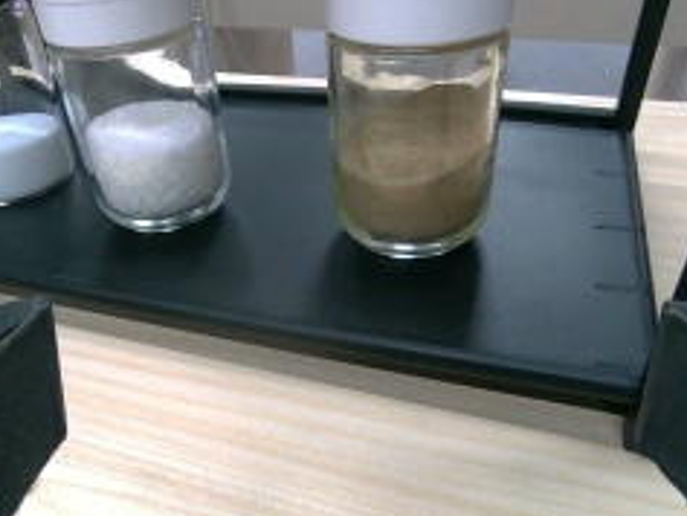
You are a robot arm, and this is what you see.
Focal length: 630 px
(1) Which one's further back, pixel 589,111 or pixel 184,410?
Solution: Pixel 589,111
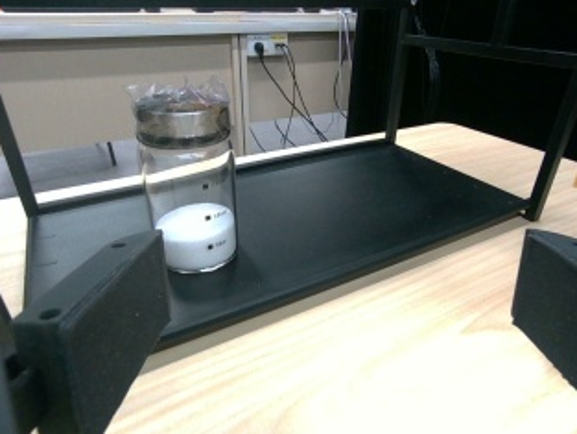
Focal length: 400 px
(2) Which one's further back, pixel 459,146 or the jar seen at 188,185?
Solution: Pixel 459,146
